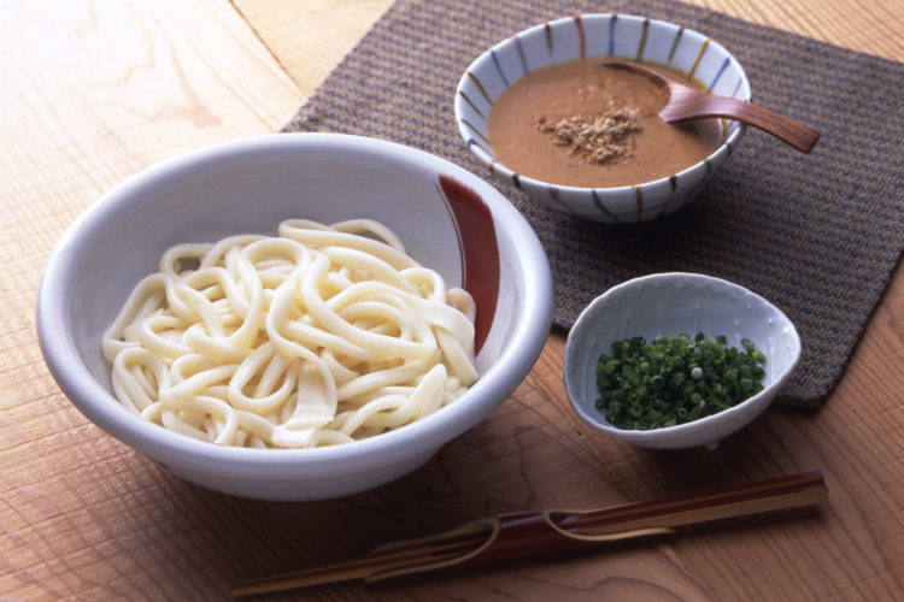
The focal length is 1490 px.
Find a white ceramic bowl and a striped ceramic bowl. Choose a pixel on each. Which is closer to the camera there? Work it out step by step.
White ceramic bowl: pixel (258, 202), depth ~ 62.7 cm
Striped ceramic bowl: pixel (585, 46), depth ~ 72.4 cm
Compare the depths: 62.7 < 72.4
Closer: white ceramic bowl
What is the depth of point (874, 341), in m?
0.627
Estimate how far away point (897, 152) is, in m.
0.705
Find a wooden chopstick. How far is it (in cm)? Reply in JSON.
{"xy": [574, 524], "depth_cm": 55.7}
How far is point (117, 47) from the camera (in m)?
0.788
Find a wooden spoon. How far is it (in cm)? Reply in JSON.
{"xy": [722, 107], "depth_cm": 66.0}
